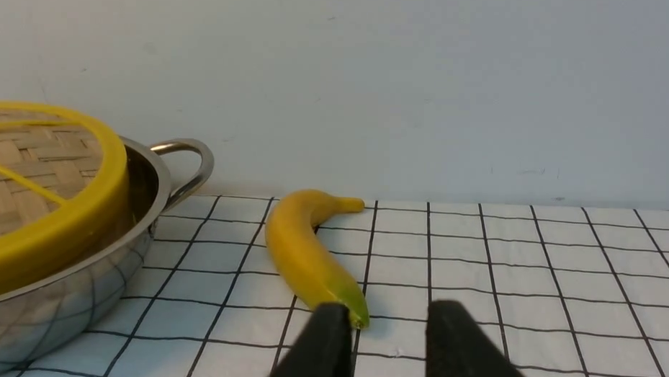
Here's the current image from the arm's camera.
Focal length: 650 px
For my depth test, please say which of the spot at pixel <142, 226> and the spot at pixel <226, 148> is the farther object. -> Of the spot at pixel <142, 226> and the spot at pixel <226, 148>, the one farther from the camera is the spot at pixel <226, 148>.
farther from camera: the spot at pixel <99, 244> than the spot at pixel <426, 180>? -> nope
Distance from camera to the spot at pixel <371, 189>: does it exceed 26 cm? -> yep
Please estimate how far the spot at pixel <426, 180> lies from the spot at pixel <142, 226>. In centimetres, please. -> The distance separating the spot at pixel <426, 180> and the spot at pixel <142, 226> is roughly 28 cm.
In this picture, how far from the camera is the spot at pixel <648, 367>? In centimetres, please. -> Measured from the camera, the spot at pixel <648, 367> is 41 cm away.
